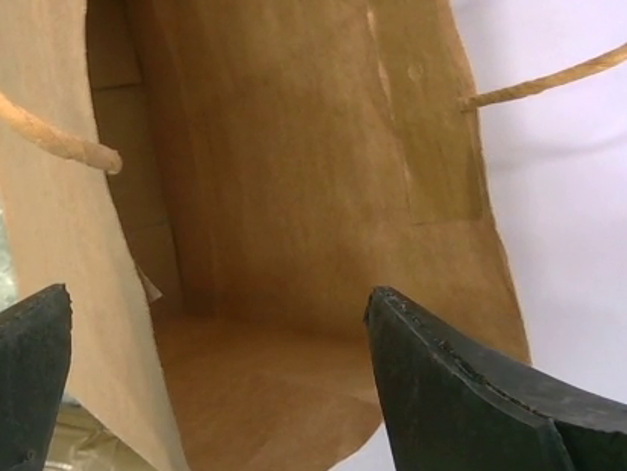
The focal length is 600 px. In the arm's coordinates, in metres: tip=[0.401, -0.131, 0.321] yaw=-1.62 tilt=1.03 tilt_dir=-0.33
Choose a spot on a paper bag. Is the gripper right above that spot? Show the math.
Paper bag: at (280, 72)
Spot straight below the gripper: (53, 285)
Offset right in the image ≈ 0.087 m
Offset up in the image ≈ 0.111 m
Image right, in the arm's axes = (cos(yaw), sin(yaw)) = (cos(-1.62), sin(-1.62)) = (-0.049, -0.999)
Image up, in the arm's axes = (-sin(yaw), cos(yaw)) = (0.999, -0.049)
Move = offset right × image right + offset up × image up = 0.087 × (-0.049, -0.999) + 0.111 × (0.999, -0.049) = (0.107, -0.092) m
New position = tip + move = (0.401, -0.131) + (0.107, -0.092) = (0.508, -0.223) m
Distance to move = √(0.107² + (-0.092)²) = 0.141 m
Lined up (within 0.02 m)? 0.141 ≥ 0.02, so no
